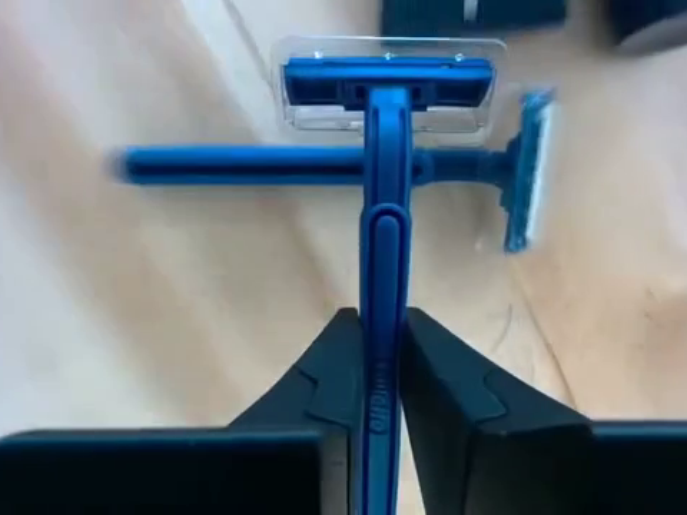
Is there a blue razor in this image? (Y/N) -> Y
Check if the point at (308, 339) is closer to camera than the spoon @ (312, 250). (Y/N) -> no spoon in this image
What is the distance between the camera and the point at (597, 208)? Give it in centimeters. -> approximately 12.8 cm
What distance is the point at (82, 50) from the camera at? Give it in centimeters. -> approximately 12.7 cm
